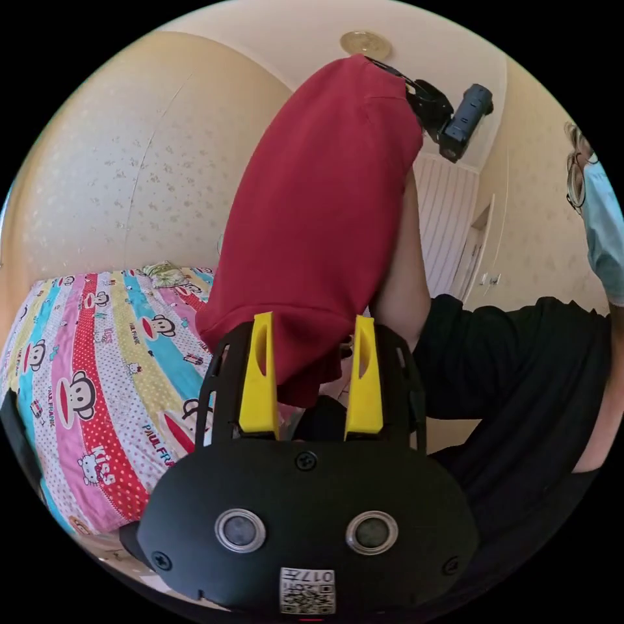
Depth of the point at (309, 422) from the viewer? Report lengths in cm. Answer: 62.9 cm.
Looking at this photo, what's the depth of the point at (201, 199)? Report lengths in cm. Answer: 139.5 cm.
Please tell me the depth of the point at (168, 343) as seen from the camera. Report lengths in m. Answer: 0.651 m.
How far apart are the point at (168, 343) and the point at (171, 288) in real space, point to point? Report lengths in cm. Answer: 72.5 cm.
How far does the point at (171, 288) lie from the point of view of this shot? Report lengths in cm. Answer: 112.5 cm.
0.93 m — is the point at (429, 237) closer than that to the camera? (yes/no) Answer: No.
